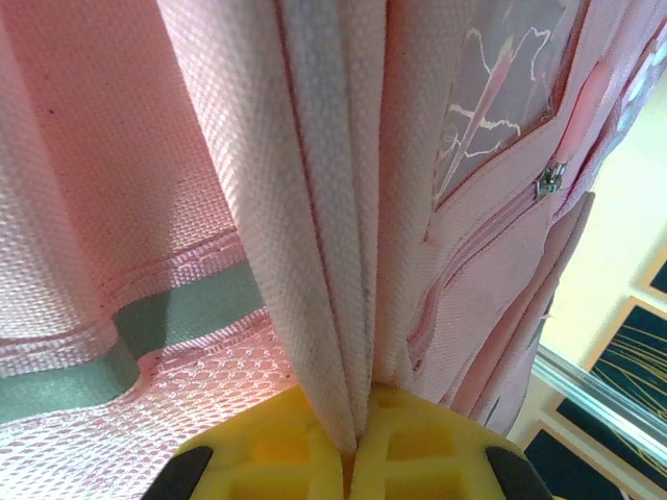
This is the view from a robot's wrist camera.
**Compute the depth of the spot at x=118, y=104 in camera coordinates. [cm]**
Somewhere near 6.3cm.

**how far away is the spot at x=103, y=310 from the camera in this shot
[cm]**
The depth is 7.3cm.

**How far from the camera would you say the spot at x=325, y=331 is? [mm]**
Its depth is about 70mm.

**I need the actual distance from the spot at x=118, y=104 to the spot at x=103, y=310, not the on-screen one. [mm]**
36mm or so.

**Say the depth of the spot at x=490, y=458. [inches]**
That's 2.5in.

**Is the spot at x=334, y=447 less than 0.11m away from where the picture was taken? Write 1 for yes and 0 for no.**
1

